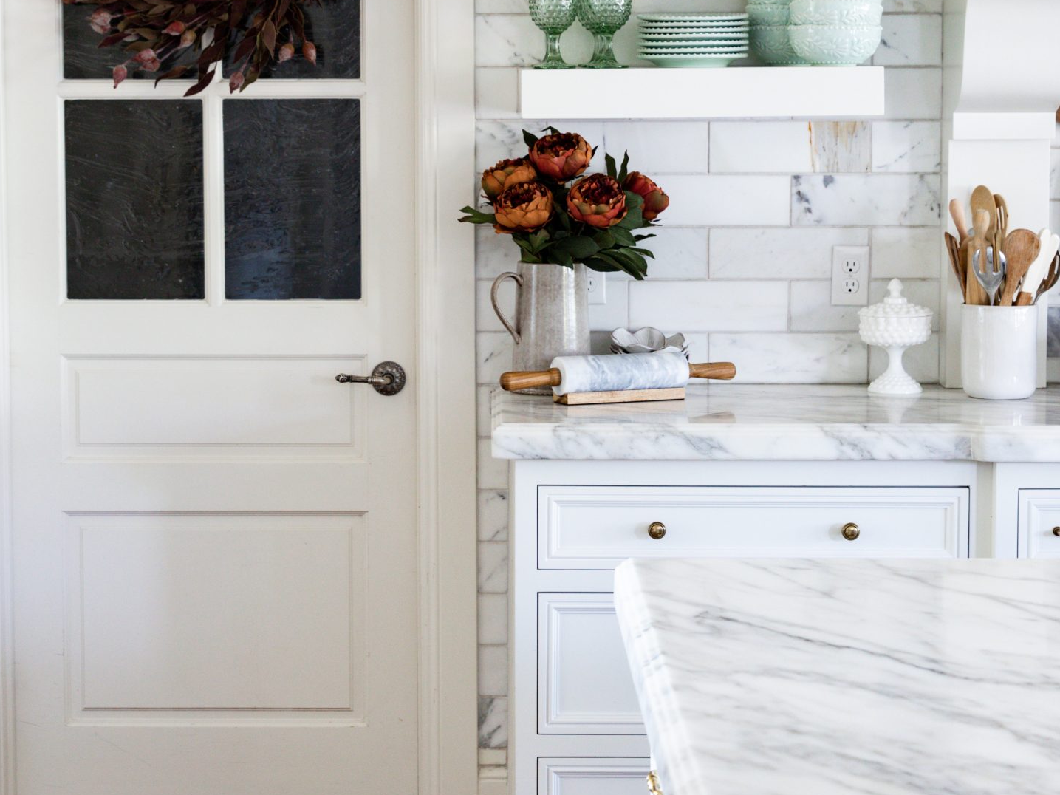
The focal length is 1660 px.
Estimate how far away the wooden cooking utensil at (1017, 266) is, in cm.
293.8
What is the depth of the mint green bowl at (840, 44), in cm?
287.7
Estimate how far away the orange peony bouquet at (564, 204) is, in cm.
291.2
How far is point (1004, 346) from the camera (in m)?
2.94
